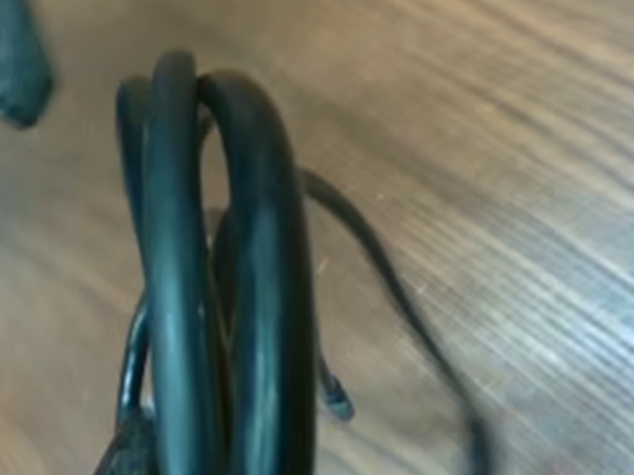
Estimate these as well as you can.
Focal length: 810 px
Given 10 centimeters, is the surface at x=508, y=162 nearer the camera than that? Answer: no
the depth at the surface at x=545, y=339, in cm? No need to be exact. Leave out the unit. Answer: 29
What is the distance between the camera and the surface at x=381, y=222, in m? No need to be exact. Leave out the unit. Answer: 0.33
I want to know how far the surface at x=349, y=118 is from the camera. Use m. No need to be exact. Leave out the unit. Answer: 0.35
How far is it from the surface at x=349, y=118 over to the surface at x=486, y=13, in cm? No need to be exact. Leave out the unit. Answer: 7
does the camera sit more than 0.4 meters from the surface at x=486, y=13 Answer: no
